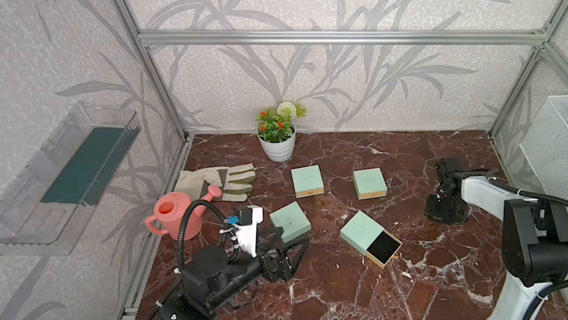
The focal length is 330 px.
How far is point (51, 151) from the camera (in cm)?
68.4
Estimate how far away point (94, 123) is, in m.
0.81
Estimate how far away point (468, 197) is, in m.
0.72
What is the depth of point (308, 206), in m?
1.03
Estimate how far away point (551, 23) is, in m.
0.92
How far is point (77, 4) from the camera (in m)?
0.76
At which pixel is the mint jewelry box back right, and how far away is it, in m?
(370, 183), 1.055 m
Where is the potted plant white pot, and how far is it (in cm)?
(283, 150), 109.5 cm
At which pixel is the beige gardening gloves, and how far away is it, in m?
(235, 182), 1.076 m
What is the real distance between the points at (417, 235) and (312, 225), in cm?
31.2
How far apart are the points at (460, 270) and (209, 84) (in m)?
0.97
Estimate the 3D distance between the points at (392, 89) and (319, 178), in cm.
40.4
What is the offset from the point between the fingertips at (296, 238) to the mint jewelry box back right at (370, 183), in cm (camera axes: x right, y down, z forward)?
20.5, -8.9, 36.8
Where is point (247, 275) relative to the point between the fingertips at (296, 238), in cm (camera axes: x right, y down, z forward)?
-8.2, 4.7, -9.0
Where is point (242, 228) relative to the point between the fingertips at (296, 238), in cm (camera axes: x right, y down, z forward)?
-9.3, -3.7, -8.6
